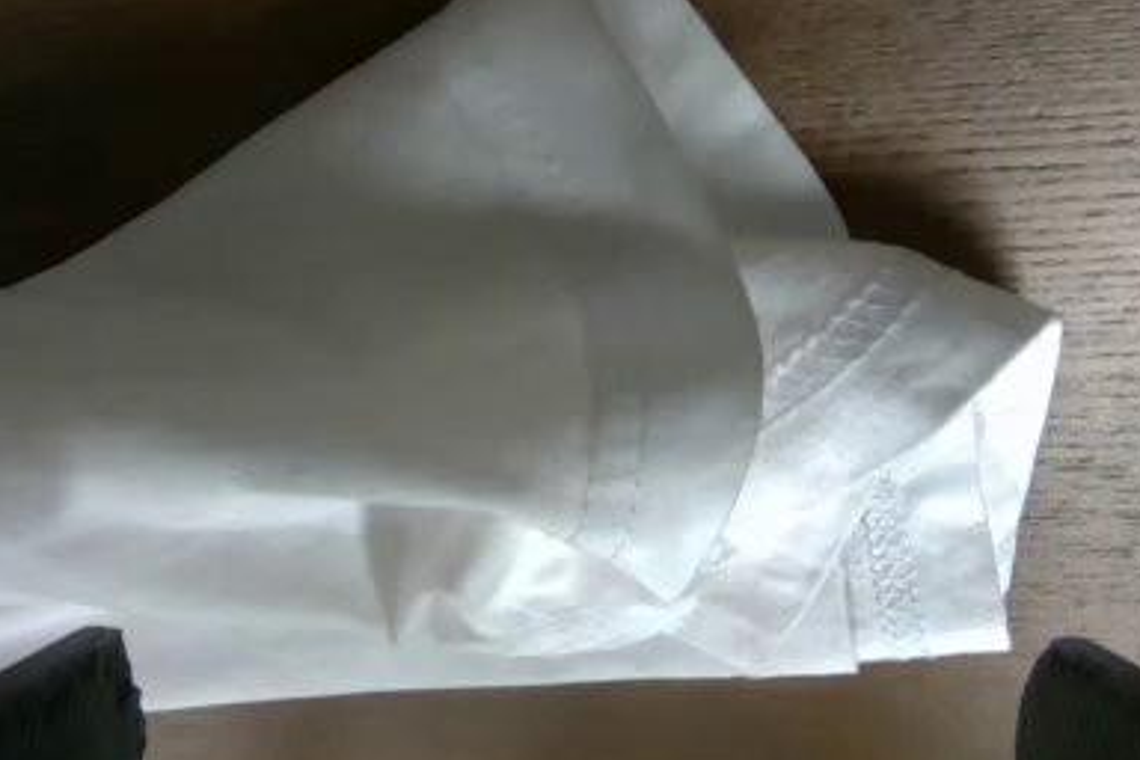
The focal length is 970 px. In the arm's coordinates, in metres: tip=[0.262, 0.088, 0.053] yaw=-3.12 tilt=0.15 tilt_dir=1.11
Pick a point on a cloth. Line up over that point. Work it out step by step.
Cloth: pixel (485, 408)
Where the gripper would land: (599, 449)
Gap right in the picture ≈ -0.015 m
Gap up in the picture ≈ 0.003 m
Picture right, in the arm's axes = (cos(yaw), sin(yaw)) = (cos(-3.12), sin(-3.12)) = (-1.000, -0.022)
Picture up, in the arm's axes = (-sin(yaw), cos(yaw)) = (0.022, -1.000)
Move = gap right × picture right + gap up × picture up = -0.015 × (-1.000, -0.022) + 0.003 × (0.022, -1.000) = (0.015, -0.003) m
New position = tip + move = (0.262, 0.088) + (0.015, -0.003) = (0.277, 0.085) m
Length of the move = √(0.015² + (-0.003)²) = 0.015 m
Lined up before moving (within 0.02 m)? 0.015 < 0.02, so yes
